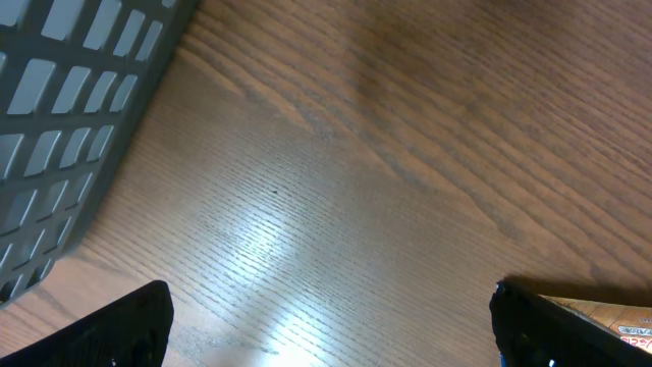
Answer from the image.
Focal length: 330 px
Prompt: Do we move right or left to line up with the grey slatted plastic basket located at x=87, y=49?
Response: Left

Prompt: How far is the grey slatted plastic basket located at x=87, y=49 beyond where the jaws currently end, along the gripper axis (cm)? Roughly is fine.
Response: 9 centimetres

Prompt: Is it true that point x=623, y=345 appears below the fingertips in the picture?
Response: Yes

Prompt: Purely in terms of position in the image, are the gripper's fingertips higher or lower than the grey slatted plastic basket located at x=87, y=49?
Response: Lower

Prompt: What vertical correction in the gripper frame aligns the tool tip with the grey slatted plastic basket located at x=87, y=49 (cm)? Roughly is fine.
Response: Up by 6 centimetres

